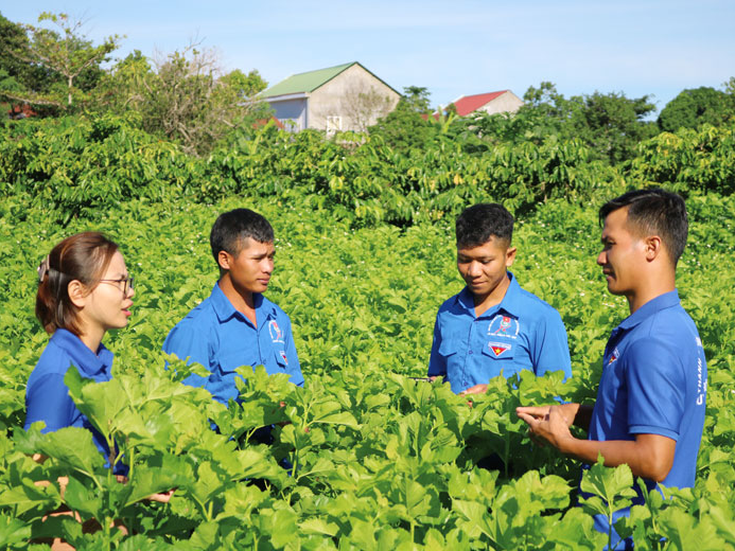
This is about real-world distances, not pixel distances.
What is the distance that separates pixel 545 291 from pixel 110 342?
160 inches

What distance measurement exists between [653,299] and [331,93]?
51458 millimetres

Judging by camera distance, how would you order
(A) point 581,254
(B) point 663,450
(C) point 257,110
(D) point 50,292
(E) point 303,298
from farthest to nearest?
1. (C) point 257,110
2. (A) point 581,254
3. (E) point 303,298
4. (D) point 50,292
5. (B) point 663,450

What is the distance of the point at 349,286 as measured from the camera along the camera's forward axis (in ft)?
21.8

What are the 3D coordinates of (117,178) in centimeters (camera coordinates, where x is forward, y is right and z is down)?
(1249, -461, -179)

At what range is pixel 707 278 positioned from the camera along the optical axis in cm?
847

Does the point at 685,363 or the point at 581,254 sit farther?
the point at 581,254

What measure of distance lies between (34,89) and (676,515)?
45.7 metres

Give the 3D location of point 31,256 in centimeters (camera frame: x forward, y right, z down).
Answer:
(813, -404, -22)

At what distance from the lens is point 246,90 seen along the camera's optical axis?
3347 centimetres

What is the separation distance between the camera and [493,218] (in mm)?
3530

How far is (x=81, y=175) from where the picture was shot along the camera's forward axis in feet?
40.9

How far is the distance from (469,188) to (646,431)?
457 inches

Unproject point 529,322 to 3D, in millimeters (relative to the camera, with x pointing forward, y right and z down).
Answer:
(3413, 812, 236)

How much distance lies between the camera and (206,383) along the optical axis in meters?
2.92

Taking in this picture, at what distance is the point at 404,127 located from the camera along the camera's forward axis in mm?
32113

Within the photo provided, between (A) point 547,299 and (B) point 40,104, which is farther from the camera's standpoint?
(B) point 40,104

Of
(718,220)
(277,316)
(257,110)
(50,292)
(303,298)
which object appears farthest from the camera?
(257,110)

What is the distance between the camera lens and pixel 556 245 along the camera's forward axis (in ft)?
36.0

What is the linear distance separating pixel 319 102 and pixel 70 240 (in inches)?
1979

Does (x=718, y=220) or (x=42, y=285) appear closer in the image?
(x=42, y=285)

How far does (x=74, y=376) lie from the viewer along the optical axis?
57.9 inches

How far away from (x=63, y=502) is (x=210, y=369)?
1.64 meters
